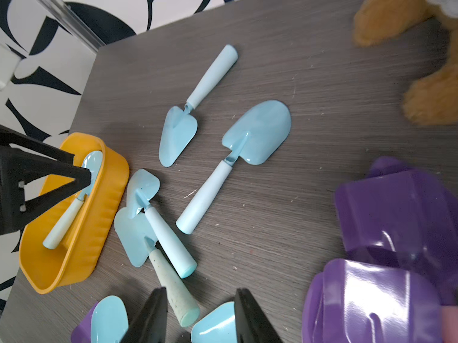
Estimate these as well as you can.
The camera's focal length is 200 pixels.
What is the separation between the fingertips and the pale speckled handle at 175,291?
Close to 15.8 centimeters.

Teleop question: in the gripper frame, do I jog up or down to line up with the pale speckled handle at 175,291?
Go down.

